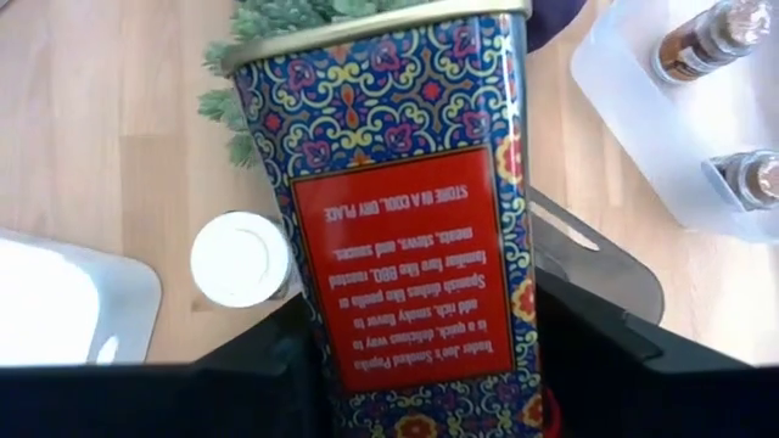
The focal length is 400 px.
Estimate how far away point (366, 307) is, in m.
0.06
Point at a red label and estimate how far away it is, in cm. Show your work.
Pixel: (398, 219)
Edge pixels: (317, 288), (501, 258)
Span in the image = sqrt((501 - 317)**2 + (288 - 258)**2) = 186 px
Real span ~ 3.0 cm
Distance from the camera = focal length * real span / span in the image = 400 * 3.0 / 186 = 6.5 cm
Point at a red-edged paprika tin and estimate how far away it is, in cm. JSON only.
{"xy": [382, 95], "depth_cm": 5.6}
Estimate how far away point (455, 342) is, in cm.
6.5
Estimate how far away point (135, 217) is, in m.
0.28
